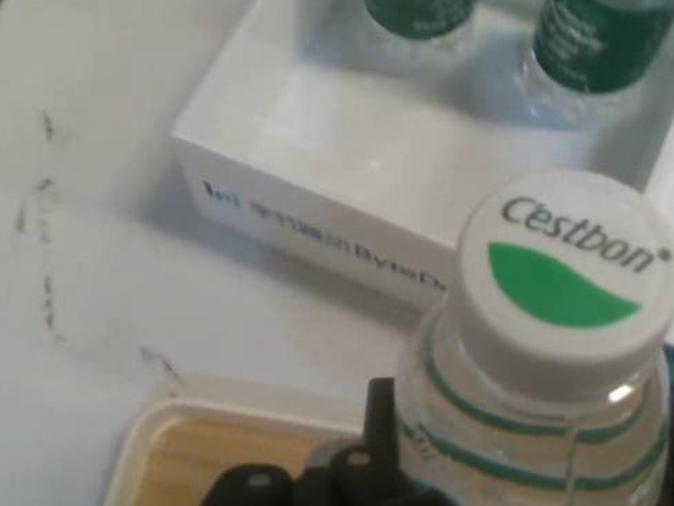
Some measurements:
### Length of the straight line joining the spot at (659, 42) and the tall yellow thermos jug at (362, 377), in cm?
This photo doesn't show any tall yellow thermos jug.

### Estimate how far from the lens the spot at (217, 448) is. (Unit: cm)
Roughly 37.4cm.

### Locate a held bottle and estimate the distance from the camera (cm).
(551, 398), 12.7cm

